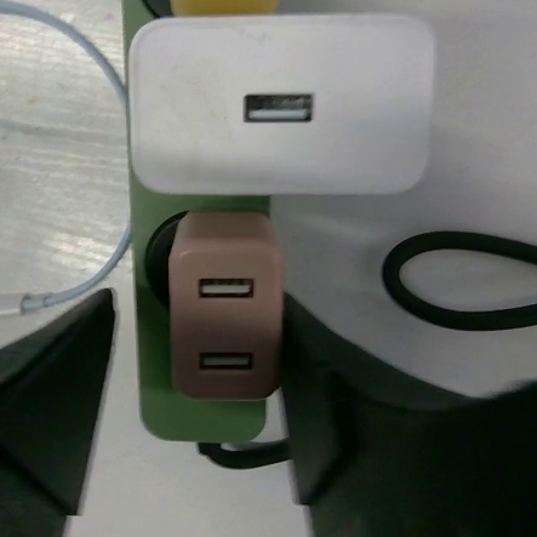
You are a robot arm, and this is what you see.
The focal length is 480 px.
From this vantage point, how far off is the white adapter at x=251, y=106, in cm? 8.6 centimeters
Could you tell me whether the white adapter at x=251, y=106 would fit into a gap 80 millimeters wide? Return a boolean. True
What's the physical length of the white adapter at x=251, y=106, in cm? 5.3 centimeters
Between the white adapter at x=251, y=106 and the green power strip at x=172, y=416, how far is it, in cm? 12.0 centimeters
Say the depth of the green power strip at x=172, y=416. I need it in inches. 6.6 inches
